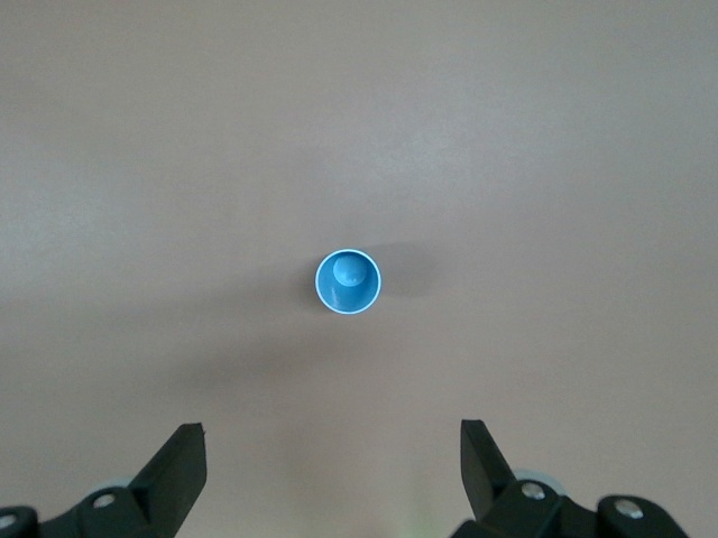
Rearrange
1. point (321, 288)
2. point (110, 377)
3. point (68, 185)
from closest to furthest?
point (321, 288)
point (68, 185)
point (110, 377)

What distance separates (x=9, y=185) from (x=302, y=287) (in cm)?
43.9

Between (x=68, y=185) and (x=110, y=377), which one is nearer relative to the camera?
(x=68, y=185)

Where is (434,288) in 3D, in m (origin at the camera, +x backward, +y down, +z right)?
(-0.622, 0.026, 0.104)

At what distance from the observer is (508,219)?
1.985 feet

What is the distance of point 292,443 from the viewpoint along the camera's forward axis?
0.66 m

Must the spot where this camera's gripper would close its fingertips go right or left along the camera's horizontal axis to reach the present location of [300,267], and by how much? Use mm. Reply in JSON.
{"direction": "left", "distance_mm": 77}

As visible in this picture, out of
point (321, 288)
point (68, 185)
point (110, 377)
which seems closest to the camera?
point (321, 288)

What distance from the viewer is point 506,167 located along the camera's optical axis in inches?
23.40

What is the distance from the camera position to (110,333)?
0.64 metres

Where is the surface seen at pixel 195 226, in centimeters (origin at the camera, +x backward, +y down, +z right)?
(-61.5, -6.2, -23.6)

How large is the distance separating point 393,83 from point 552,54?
0.702 ft

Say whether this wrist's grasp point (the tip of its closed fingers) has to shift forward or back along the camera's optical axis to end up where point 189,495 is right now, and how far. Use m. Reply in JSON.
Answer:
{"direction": "back", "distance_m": 0.029}

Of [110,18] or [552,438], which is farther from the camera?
[552,438]

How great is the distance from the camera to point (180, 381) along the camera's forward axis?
2.130ft

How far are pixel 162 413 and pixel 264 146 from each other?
42.8 centimetres

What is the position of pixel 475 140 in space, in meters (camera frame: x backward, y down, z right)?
(-0.590, -0.177, 0.154)

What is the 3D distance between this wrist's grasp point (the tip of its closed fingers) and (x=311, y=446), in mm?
544

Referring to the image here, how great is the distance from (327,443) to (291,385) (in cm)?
10.7

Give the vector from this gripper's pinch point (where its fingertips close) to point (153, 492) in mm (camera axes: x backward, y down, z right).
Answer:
(49, 0, -45)

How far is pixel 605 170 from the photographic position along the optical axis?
59.2 centimetres

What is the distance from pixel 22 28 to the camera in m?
0.58

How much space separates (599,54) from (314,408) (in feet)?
2.08

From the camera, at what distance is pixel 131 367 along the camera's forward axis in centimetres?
64.7

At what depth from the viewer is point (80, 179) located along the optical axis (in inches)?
23.90

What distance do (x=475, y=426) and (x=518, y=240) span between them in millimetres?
513
